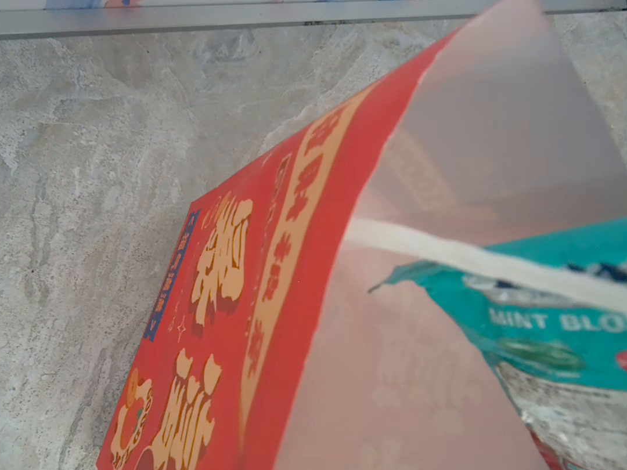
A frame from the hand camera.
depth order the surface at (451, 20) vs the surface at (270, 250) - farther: surface at (451, 20)
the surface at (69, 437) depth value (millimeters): 264
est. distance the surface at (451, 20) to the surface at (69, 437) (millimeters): 591
